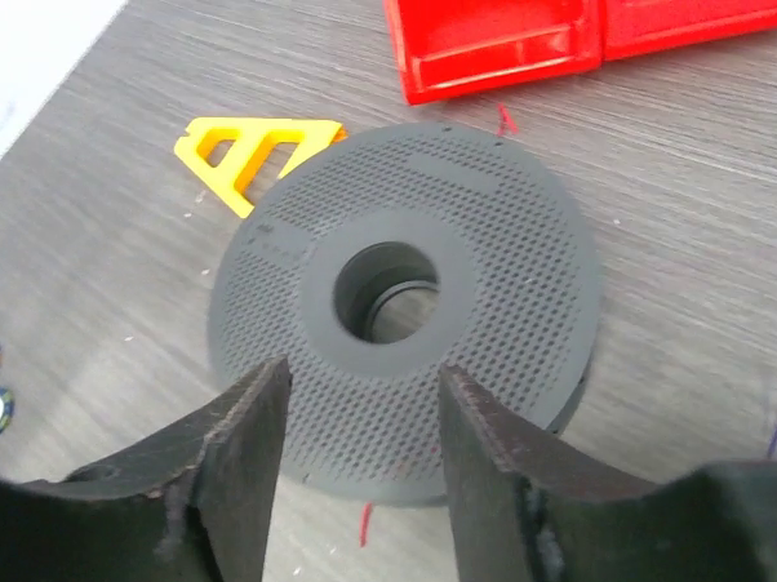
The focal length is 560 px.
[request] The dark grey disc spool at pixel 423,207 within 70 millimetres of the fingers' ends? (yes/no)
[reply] No
